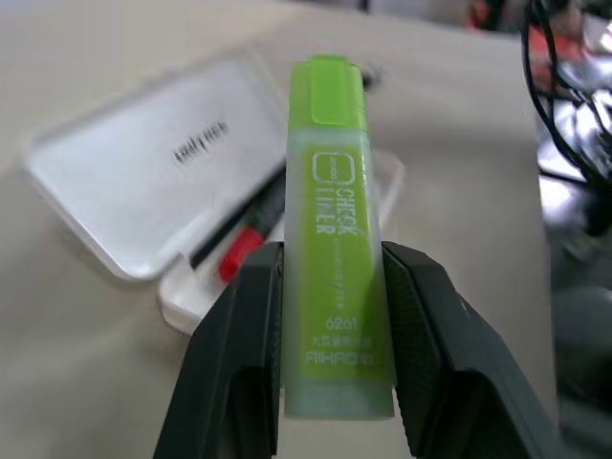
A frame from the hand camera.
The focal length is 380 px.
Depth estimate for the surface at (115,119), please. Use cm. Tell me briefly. Approximately 18.7 centimeters.
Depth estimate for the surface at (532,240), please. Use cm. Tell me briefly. Approximately 25.5 centimeters.
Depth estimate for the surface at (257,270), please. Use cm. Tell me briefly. Approximately 7.9 centimeters.
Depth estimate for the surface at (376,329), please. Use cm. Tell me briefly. Approximately 7.9 centimeters.
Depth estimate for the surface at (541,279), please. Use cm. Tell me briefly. Approximately 22.9 centimeters.
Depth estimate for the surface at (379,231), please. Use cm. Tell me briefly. Approximately 9.4 centimeters.
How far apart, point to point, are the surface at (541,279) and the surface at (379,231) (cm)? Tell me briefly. ~18.8 centimeters
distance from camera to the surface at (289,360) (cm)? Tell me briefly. 7.8 centimeters.
